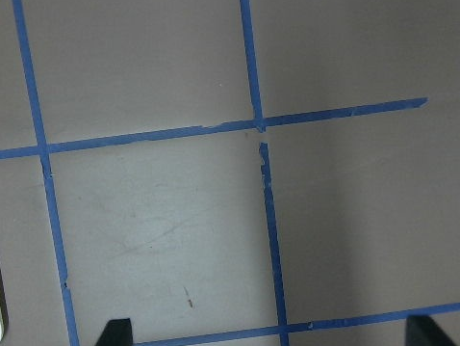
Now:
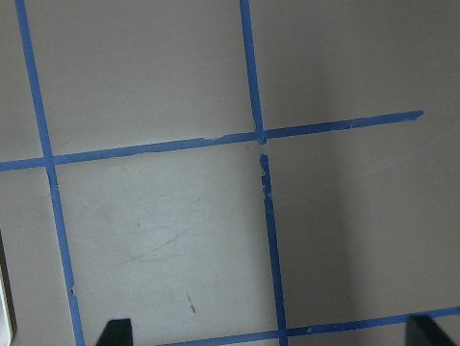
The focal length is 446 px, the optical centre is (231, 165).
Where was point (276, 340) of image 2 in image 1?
[277, 336]
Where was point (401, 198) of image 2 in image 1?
[405, 188]
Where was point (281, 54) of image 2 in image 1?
[281, 40]
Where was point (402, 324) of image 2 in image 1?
[403, 322]
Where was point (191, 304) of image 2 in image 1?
[189, 298]
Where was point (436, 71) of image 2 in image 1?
[439, 57]
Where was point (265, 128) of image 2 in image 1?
[264, 116]
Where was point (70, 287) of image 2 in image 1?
[64, 280]
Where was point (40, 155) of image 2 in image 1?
[34, 143]
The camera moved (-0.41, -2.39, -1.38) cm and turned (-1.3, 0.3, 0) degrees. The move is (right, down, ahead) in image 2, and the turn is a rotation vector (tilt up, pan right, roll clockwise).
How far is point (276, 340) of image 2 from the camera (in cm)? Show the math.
Same point in image 1: (277, 336)
Lens distortion: small
With the camera's turn undone = (277, 336) rotated by (1.3, -0.3, 0) degrees = (274, 324)
Shift in y = 324 - 340 = -16 px
Pixels from centre = 324 - 165 = 159 px
Depth = (focal length * move down - pixels from centre * move ahead) / shift = (446 * (-2.39) - 159 * (-1.38)) / (-16) = (-1065.94 - (-219.42)) / (-16) = -846.52 / (-16) = 52.9 cm
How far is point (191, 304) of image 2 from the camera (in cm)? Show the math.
Same point in image 1: (189, 298)
Lens distortion: small
With the camera's turn undone = (189, 298) rotated by (1.3, -0.3, 0) degrees = (187, 287)
Shift in y = 287 - 304 = -17 px
Pixels from centre = 287 - 165 = 122 px
Depth = (focal length * move down - pixels from centre * move ahead) / shift = (446 * (-2.39) - 122 * (-1.38)) / (-17) = (-1065.94 - (-168.36)) / (-17) = -897.58 / (-17) = 52.8 cm
